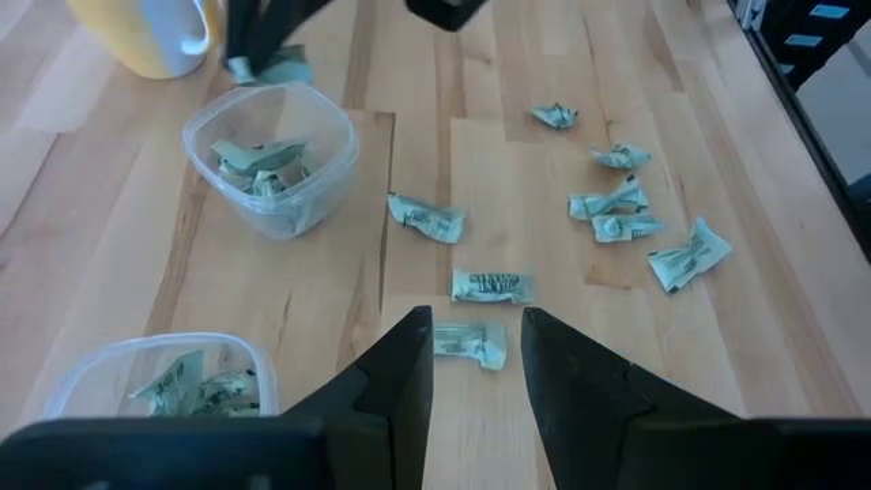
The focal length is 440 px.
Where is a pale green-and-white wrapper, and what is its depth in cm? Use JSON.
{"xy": [588, 204], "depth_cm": 31.4}
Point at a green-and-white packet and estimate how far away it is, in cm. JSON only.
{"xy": [678, 264], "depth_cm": 29.8}
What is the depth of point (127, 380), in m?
0.231
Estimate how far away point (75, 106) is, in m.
0.314
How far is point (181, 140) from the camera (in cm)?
31.0
